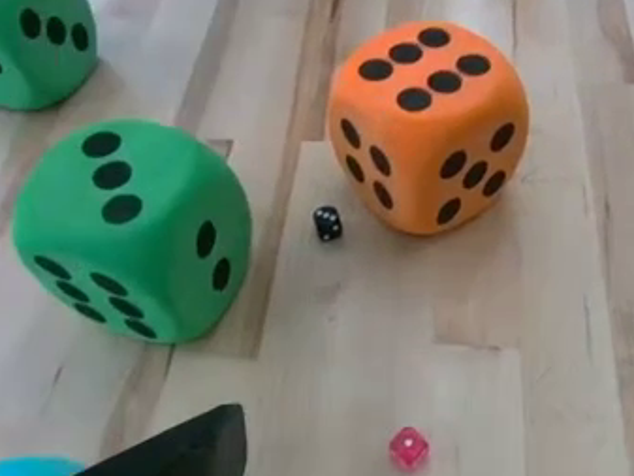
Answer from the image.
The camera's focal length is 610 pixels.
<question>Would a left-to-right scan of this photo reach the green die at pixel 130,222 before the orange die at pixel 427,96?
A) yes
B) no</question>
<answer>A) yes</answer>
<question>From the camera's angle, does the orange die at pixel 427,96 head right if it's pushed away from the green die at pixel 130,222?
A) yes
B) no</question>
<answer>A) yes</answer>
